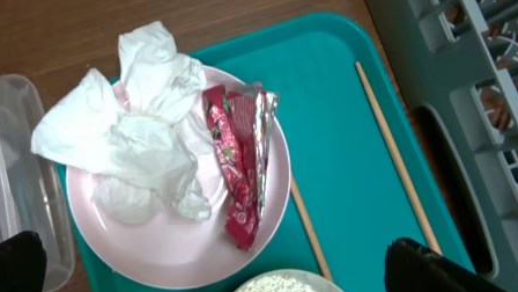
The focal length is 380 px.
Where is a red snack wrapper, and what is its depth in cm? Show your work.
Location: (241, 111)
Opposite edges: (235, 241), (240, 91)
Span in the image = sqrt((240 - 235)**2 + (241 - 91)**2) = 150 px
True span ~ 11.8 cm
Depth = focal length * true span / span in the image = 380 * 11.8 / 150 = 29.9 cm
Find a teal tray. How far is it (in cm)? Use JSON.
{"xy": [297, 56], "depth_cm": 35.7}
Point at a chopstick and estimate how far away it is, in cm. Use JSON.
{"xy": [390, 140], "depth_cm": 34.1}
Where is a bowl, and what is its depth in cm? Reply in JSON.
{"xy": [174, 253], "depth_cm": 31.4}
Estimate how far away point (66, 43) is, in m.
0.351
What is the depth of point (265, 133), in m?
0.312
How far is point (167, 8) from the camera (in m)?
0.361
